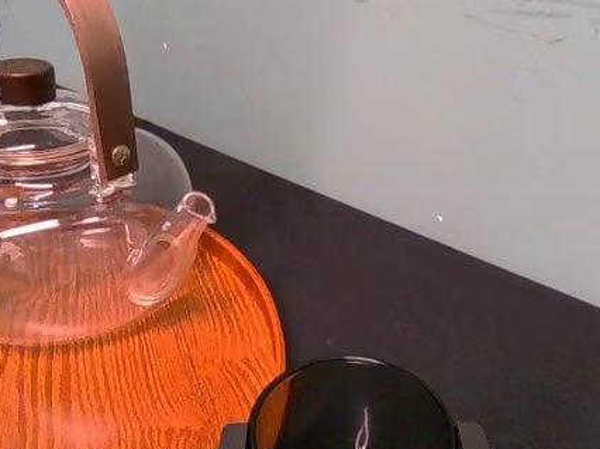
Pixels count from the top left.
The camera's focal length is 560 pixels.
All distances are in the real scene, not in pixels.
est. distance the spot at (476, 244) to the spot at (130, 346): 23 centimeters
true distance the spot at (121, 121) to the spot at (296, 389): 14 centimeters
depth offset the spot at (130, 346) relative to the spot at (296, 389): 9 centimeters
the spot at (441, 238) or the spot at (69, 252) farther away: The spot at (441, 238)
